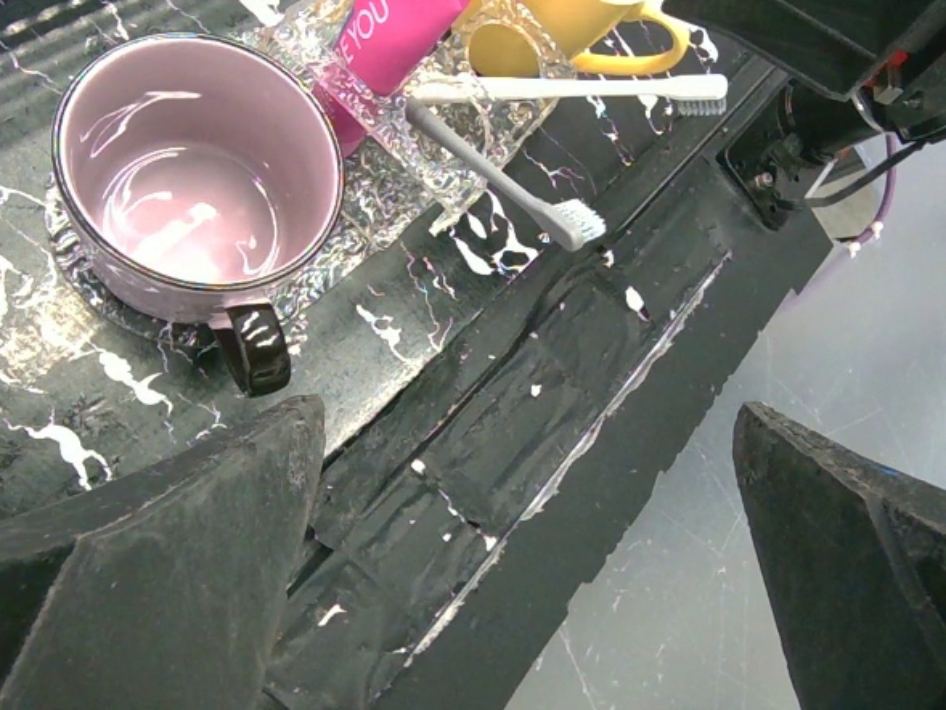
Input: How far forward is the white toothbrush located at x=697, y=92, measured from the fingertips along where the gripper points, in millimetres? Reply in plain English.
Output: In the pointing direction, the distance still to close between the jaws and the white toothbrush located at x=697, y=92 is 167 mm.
Input: In which direction and by how much should the end effector translate sideways to align with the white toothbrush located at x=697, y=92, in millimetres? Reply in plain English.
Output: The lateral move that lines the hand up with the white toothbrush located at x=697, y=92 is 66 mm to the right.
